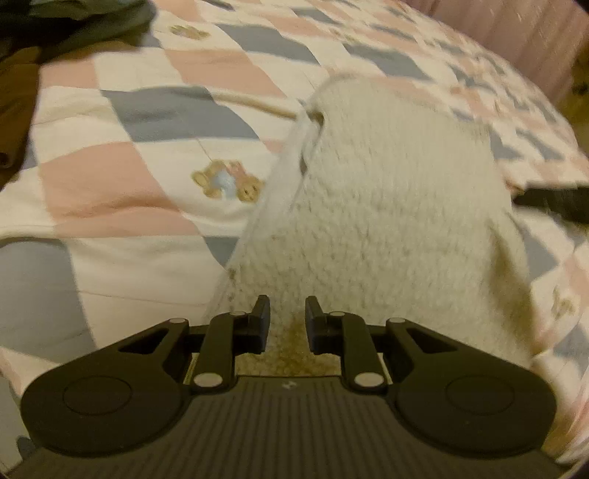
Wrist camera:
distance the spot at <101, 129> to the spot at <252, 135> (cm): 18.1
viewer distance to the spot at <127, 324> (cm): 17.5
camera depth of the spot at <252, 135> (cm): 29.3
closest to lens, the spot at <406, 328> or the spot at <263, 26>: spot at <406, 328>
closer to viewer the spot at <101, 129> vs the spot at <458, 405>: spot at <458, 405>
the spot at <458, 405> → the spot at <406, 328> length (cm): 4.6
